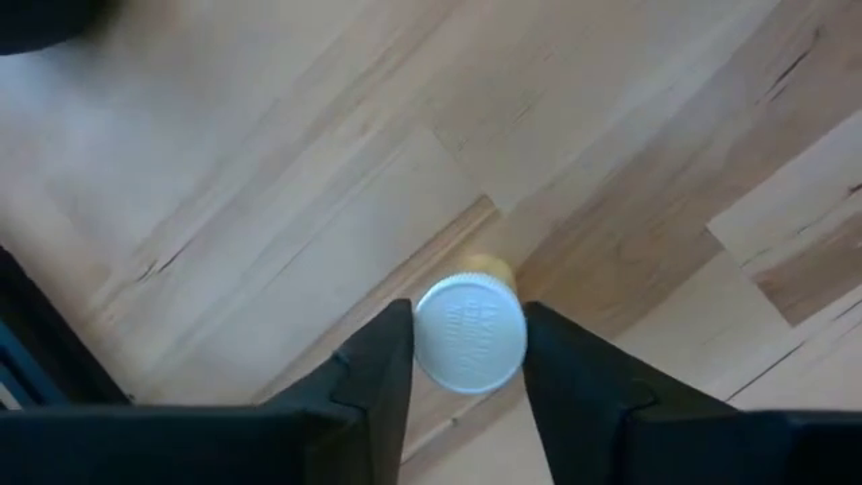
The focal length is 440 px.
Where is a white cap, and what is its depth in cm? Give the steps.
Pixel: (472, 322)
Opposite edges: (470, 274), (470, 394)
Size in the image = 394 - 274 = 120 px
Actual size ~ 2.8 cm
Depth = focal length * actual size / size in the image = 440 * 2.8 / 120 = 10.3 cm
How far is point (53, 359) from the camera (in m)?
0.188
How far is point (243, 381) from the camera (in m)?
0.189
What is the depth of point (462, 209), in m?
0.164
